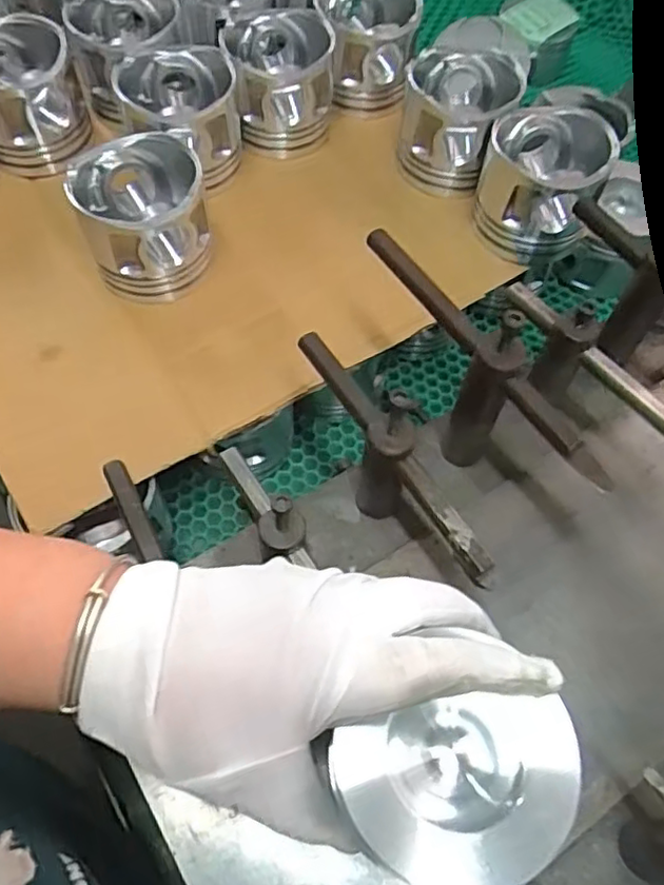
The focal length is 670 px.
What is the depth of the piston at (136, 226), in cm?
44.9
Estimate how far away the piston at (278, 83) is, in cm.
52.0
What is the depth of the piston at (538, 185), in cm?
47.0
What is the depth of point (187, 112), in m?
0.464
